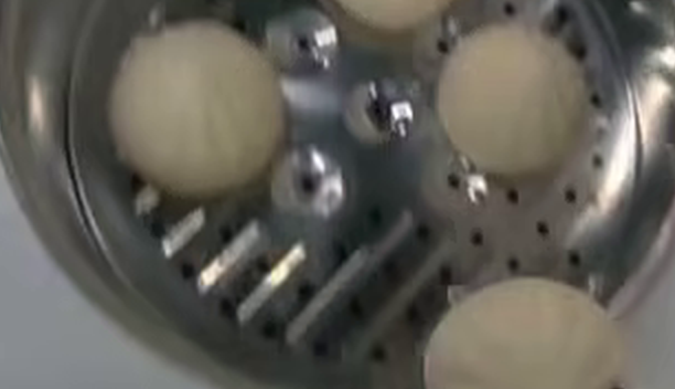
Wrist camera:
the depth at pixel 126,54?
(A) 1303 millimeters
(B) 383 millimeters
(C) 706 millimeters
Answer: (B)
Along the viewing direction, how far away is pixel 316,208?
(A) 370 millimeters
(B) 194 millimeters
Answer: (A)
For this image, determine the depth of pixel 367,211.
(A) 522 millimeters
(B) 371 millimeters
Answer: (B)
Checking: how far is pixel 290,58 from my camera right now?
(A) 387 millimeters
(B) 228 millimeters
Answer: (A)
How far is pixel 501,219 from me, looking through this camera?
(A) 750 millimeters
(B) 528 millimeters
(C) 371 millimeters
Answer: (C)
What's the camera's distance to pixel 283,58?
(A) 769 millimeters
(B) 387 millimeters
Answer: (B)
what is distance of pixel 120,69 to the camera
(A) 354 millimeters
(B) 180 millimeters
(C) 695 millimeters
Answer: (A)
